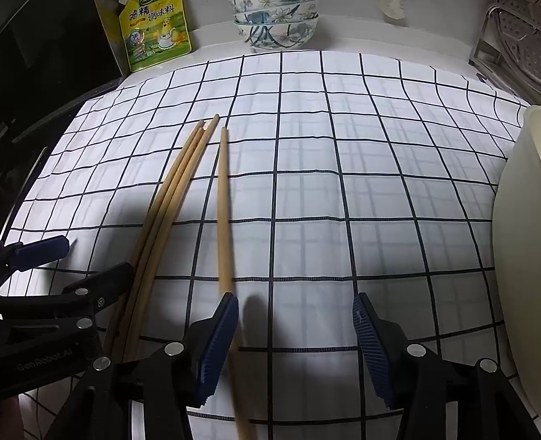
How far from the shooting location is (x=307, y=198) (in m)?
0.167

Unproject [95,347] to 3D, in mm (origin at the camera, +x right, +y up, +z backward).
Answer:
(-71, -48, -74)

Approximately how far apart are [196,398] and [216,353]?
2.2 cm

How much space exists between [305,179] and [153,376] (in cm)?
15.0

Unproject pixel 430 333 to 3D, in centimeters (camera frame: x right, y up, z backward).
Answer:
(8.7, -6.2, -11.0)

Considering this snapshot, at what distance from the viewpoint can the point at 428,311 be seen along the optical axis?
4.63 inches

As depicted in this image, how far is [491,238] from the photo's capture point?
13.5cm

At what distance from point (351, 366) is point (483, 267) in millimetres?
112

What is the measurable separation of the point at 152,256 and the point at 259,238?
7.2 cm

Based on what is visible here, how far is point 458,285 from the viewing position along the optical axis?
0.122 m

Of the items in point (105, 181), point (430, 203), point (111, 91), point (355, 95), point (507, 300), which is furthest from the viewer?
point (111, 91)

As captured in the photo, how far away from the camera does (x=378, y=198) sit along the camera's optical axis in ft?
0.531

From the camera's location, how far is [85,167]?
0.224 m

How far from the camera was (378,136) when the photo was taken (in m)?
0.197

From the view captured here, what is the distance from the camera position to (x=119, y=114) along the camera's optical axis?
0.269 metres

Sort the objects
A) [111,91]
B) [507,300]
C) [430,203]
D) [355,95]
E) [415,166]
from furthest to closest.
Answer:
[111,91]
[355,95]
[415,166]
[430,203]
[507,300]

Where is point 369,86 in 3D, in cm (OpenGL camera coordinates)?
(10.5, 15.2, -24.2)

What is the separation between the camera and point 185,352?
74mm

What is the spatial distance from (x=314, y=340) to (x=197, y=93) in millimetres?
273

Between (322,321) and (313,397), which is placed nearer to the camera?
(313,397)

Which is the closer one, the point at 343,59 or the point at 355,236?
the point at 355,236

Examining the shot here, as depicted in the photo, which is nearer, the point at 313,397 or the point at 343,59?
the point at 313,397

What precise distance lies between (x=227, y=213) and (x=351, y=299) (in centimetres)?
9.4
